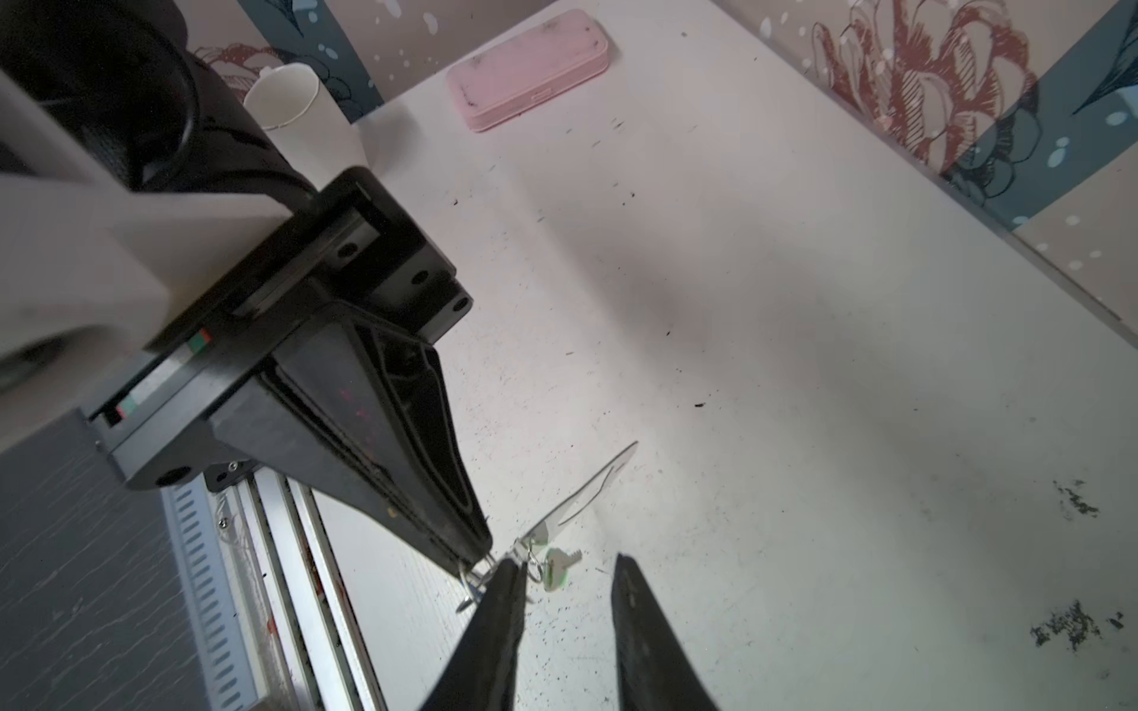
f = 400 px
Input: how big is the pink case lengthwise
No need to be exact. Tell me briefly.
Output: The actual length of the pink case is close to 20 cm.
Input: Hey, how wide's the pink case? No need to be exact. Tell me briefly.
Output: Side to side, the width of the pink case is about 9 cm.
